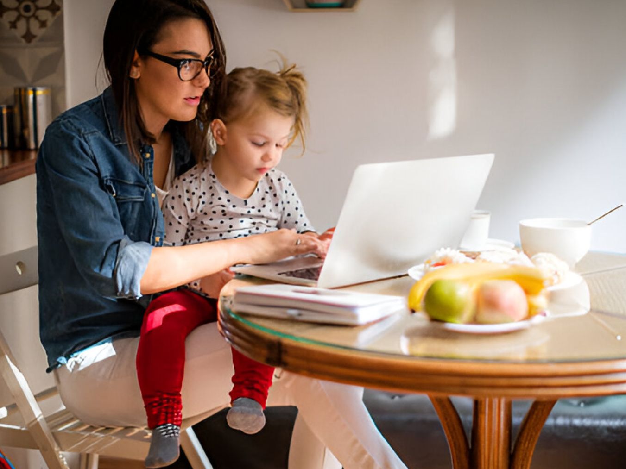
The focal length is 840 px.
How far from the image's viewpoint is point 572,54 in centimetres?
269

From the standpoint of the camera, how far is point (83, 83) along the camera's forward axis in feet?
9.24

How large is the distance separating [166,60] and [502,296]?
2.98 ft

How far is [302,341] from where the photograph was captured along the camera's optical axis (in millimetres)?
1084

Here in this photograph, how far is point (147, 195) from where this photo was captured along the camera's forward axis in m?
1.73

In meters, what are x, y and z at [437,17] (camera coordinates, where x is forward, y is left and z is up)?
(2.70, -0.40, 0.70)

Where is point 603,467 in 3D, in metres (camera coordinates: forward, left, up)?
(2.28, -0.79, -0.64)

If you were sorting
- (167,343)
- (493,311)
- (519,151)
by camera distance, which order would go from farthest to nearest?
(519,151) → (167,343) → (493,311)

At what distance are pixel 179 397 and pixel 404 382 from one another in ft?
2.05

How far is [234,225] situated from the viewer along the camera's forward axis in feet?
6.23

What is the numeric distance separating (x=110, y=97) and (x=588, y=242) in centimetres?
98

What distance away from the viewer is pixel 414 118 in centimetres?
279

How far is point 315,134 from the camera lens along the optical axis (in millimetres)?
2816

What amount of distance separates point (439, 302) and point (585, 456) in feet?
4.58

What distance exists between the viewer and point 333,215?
112 inches

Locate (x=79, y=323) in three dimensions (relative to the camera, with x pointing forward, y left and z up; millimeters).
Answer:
(1677, 466, -179)

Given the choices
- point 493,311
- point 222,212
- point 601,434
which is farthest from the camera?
point 601,434

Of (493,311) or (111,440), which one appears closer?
(493,311)

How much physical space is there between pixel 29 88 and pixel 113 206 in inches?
51.7

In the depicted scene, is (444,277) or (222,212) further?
(222,212)

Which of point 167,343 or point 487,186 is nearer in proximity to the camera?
point 167,343

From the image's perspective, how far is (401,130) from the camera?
2796mm

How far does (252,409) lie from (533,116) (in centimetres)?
168
